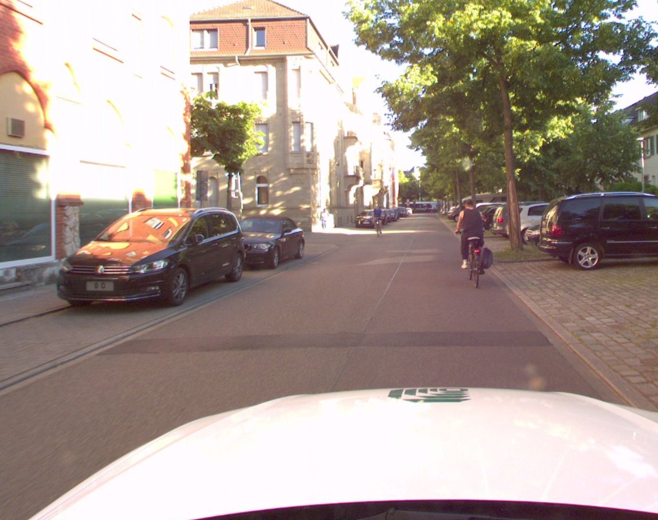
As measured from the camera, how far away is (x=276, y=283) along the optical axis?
11019mm

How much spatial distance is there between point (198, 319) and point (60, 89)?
23.7ft

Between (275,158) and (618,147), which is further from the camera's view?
(275,158)

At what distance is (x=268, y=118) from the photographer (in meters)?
33.7

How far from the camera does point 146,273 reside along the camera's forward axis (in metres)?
8.42

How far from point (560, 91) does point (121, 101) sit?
11.5 metres

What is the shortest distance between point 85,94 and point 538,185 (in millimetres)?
28302

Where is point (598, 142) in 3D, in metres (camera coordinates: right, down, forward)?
(12.69, -5.39, 20.72)

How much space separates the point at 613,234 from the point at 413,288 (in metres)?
5.04

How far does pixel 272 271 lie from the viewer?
13.3 m

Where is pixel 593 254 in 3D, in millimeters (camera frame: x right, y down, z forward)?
(6049, -80, 10337)

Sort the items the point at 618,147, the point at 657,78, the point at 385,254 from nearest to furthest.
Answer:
the point at 657,78
the point at 385,254
the point at 618,147

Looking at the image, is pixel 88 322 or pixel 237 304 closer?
pixel 88 322

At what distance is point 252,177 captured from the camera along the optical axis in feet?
113

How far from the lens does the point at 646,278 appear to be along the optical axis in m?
8.64

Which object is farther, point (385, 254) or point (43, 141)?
point (385, 254)

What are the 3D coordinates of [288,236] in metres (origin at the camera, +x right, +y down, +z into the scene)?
(-1.09, -0.74, 15.21)

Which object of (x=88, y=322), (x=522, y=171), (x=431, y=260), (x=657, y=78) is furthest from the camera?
(x=522, y=171)

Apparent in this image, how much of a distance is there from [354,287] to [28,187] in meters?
43.4

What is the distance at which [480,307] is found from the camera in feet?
24.2

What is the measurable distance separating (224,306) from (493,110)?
33.6 ft

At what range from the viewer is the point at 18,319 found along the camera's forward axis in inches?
327

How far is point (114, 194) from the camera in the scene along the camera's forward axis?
137 ft
